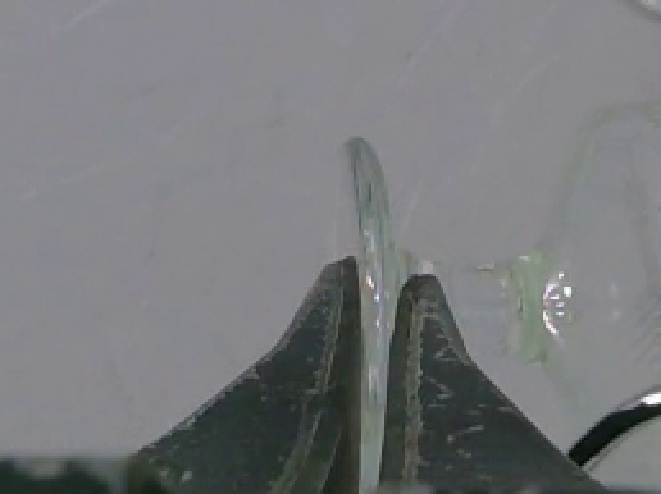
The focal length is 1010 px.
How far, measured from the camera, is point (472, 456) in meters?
0.081

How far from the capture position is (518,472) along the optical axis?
7.8 cm

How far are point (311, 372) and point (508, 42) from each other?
0.352 m

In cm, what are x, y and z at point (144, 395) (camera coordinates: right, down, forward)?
(-6.0, 4.8, 33.9)

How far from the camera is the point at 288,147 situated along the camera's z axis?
36.7cm

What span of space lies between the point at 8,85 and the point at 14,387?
0.300ft

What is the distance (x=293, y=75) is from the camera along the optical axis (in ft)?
1.209

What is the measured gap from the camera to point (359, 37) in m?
0.385

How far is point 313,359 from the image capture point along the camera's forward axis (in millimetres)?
107

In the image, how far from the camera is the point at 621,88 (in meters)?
0.471

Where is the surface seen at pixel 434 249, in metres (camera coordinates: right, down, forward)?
(0.042, 0.001, 0.405)

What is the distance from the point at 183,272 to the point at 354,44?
0.365 ft

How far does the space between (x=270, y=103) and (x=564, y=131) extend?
0.154m

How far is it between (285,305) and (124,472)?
32.9 centimetres

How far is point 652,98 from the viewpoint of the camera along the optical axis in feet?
1.584

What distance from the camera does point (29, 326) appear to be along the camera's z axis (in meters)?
0.318

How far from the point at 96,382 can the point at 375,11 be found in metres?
0.173

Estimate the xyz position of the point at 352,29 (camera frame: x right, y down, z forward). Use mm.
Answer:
(9, -84, 383)
